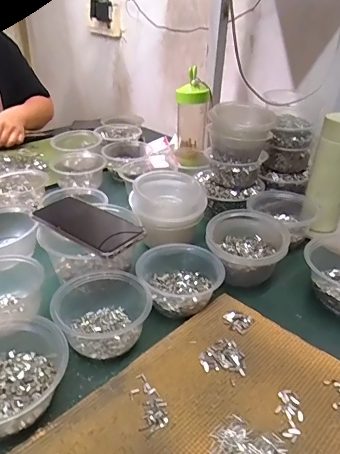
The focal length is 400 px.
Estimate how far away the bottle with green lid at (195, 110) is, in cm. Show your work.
Edge pixels: (194, 65), (192, 167)
Real size ≈ 23.4 cm
Size in the image = √((194 − 192)² + (167 − 65)²) = 102 px
Depth = focal length × real size ÷ size in the image = 400 × 23.4 ÷ 102 = 91.8 cm
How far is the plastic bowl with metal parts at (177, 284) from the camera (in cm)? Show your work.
Edge pixels: (135, 272), (225, 272)
Real size ≈ 12.3 cm
Size in the image = 225 − 135 = 90 px
Depth = focal length × real size ÷ size in the image = 400 × 12.3 ÷ 90 = 54.7 cm
